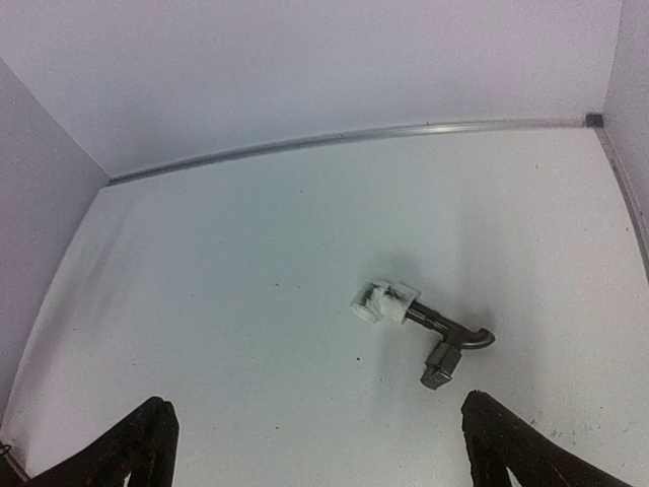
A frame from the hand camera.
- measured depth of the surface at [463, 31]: 390 mm
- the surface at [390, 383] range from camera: 333 mm
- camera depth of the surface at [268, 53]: 489 mm
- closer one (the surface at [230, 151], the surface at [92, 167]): The surface at [230, 151]
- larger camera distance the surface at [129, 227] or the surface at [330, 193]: The surface at [129, 227]
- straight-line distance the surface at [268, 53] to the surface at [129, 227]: 449 mm
